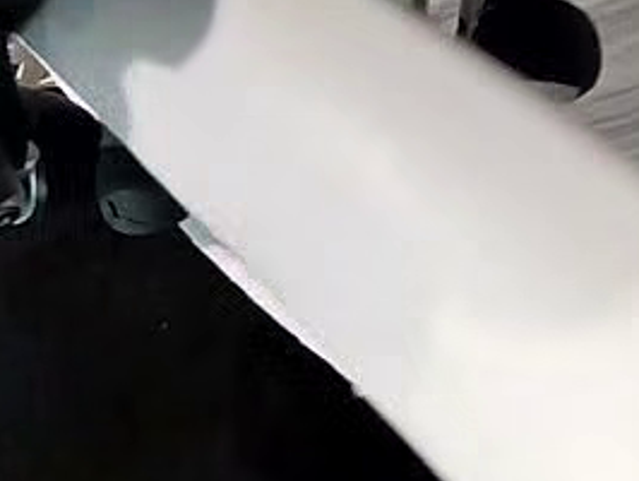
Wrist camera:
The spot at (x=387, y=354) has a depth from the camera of 7 cm.
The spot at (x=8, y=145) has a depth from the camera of 10 cm.
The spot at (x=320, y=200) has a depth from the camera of 7 cm.
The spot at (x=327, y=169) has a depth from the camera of 7 cm.
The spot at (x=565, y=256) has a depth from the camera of 6 cm.
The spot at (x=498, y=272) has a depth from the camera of 6 cm.
